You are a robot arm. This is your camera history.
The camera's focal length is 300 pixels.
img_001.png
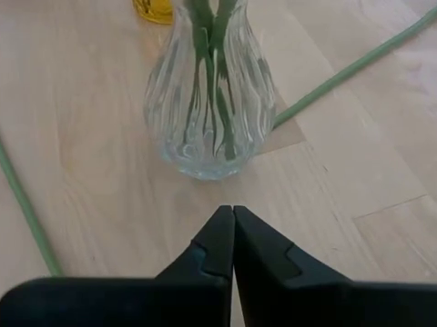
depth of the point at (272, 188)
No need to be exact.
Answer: approx. 16 centimeters
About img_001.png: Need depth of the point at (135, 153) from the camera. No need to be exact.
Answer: approx. 17 centimeters
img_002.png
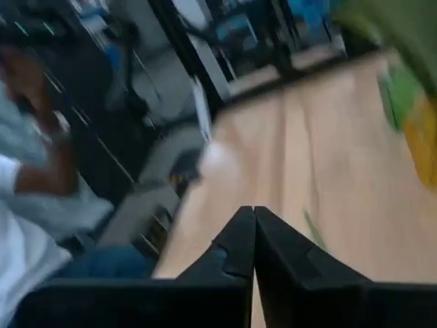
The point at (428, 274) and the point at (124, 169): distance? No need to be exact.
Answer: approx. 272 centimeters
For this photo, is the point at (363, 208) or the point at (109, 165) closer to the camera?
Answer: the point at (363, 208)
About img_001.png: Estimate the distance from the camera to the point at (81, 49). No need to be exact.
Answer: approx. 21 centimeters
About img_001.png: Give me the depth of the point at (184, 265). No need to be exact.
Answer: approx. 6 centimeters
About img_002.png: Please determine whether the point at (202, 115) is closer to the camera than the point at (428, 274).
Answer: no
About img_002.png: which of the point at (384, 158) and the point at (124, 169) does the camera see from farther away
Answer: the point at (124, 169)
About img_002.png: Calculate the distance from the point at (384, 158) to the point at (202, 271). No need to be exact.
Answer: approx. 38 centimeters
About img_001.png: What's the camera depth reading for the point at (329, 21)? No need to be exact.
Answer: approx. 23 centimeters
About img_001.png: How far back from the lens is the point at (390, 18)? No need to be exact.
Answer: approx. 24 centimeters
